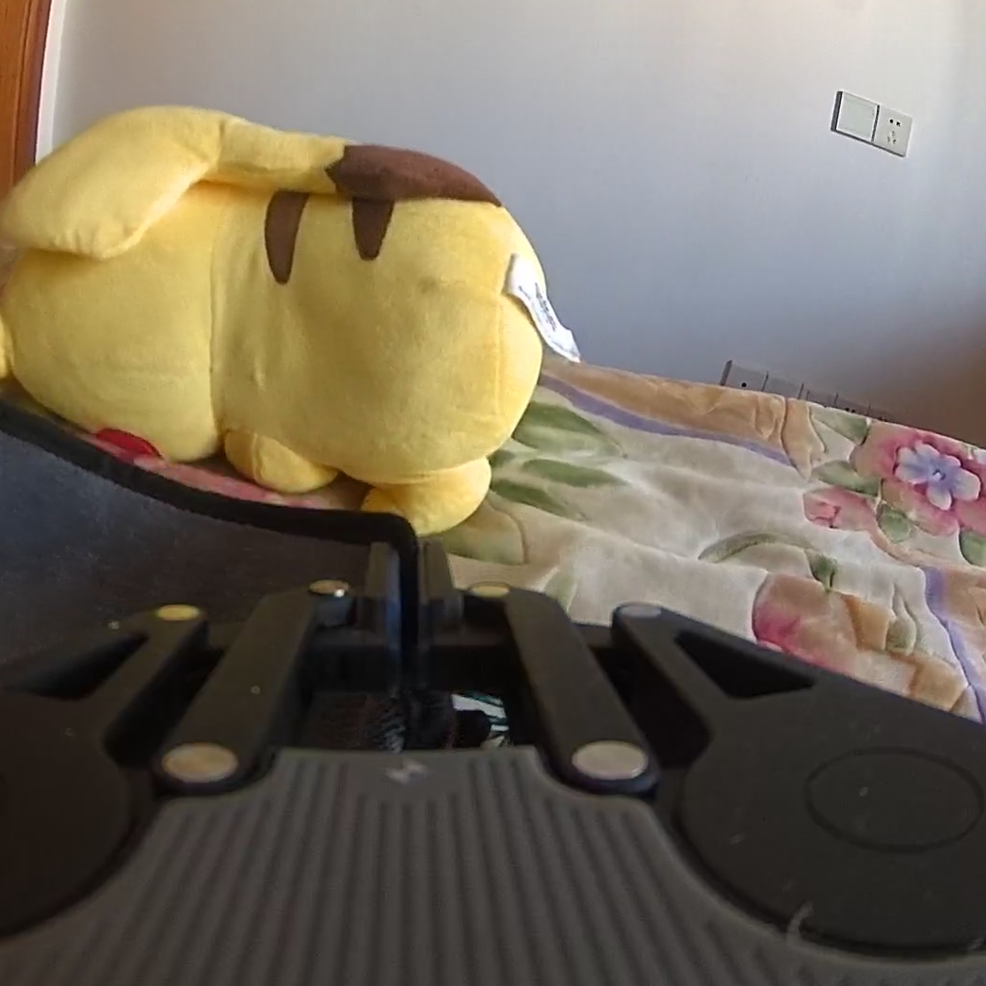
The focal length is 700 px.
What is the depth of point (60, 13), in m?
1.43
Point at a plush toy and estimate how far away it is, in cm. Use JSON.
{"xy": [292, 361], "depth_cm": 39.4}
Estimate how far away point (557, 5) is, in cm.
115.2
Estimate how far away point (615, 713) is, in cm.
6.3
